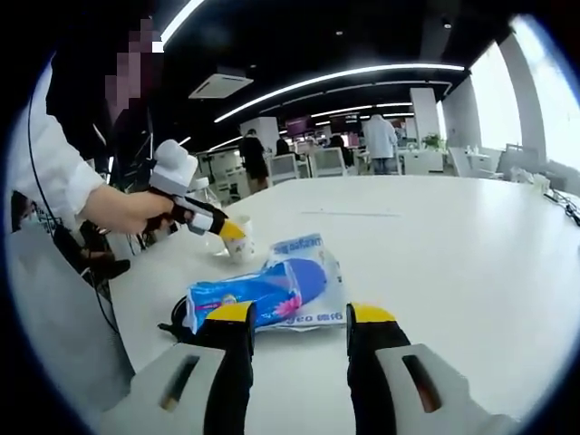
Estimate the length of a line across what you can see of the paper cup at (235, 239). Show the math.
Physical size ≈ 5.4 cm
Edge pixels: (224, 241), (252, 237)
Size in the image = √((252 − 224)² + (241 − 237)²) = 28 px
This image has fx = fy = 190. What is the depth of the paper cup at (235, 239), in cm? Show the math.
Distance from the camera = focal length × physical size ÷ size in the image = 190 × 5.4 ÷ 28 = 36.6 cm
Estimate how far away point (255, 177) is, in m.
3.766
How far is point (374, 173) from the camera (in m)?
2.623
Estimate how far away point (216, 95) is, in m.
2.945
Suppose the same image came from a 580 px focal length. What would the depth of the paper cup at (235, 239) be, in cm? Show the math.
Distance from the camera = focal length × physical size ÷ size in the image = 580 × 5.4 ÷ 28 = 111.9 cm
